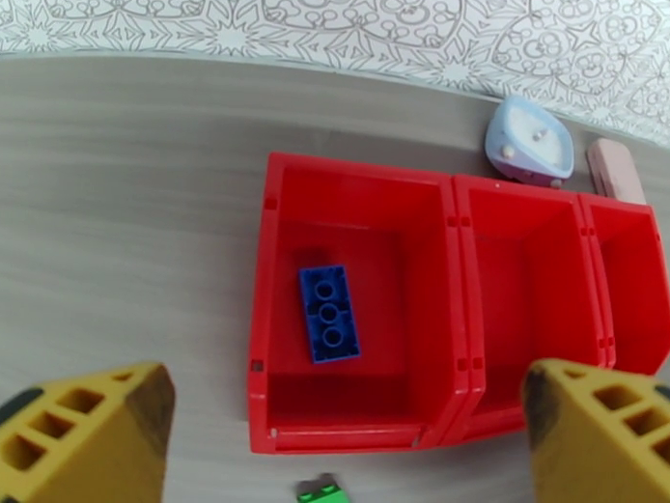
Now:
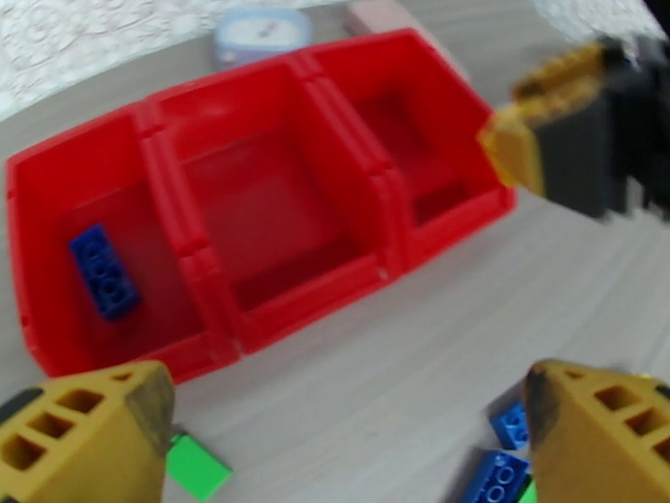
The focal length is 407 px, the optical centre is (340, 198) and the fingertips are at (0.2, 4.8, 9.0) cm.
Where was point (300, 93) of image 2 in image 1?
[574, 241]
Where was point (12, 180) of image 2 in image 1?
[277, 183]
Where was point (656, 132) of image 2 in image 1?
out of view
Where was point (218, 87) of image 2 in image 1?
[516, 199]
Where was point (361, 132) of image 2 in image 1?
[605, 304]
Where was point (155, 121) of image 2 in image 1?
[464, 211]
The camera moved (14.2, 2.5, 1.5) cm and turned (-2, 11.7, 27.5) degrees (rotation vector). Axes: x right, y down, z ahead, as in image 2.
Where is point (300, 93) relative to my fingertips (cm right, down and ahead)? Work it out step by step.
In image 1: (574, 241)
Lens distortion: too large to triangulate
Estimated depth: about 28.8 cm
Right of the camera: about -2.9 cm
Down from the camera: about -7.6 cm
Offset = (right, down, depth) - fingertips = (-2.9, -7.6, 28.8) - (0.2, 4.8, 9.0) = (-3.1, -12.4, 19.8) cm
Would closing now pinch that exact spot? no
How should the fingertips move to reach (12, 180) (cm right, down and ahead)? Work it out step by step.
In image 1: (277, 183)
Lens distortion: too large to triangulate
Estimated depth: about 20.0 cm
Right of the camera: about -22.3 cm
Down from the camera: about -1.2 cm
Offset = (right, down, depth) - fingertips = (-22.3, -1.2, 20.0) - (0.2, 4.8, 9.0) = (-22.5, -6.0, 11.0) cm
Would closing now pinch that exact spot? no
